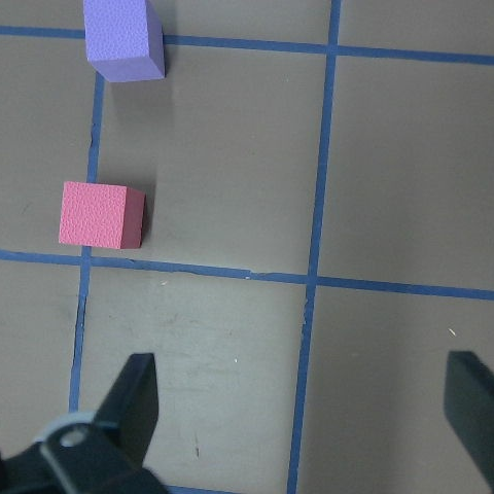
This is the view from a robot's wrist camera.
Operator: With pixel columns counted from the left edge, is the pinkish-red block seen at (100,215)'s column minus the centre column positive or negative?
Robot: Negative
Operator: Pushing a blind up over this picture from the bottom, which disappears first: the pinkish-red block seen at (100,215) or the purple block seen at (124,28)?
Robot: The pinkish-red block
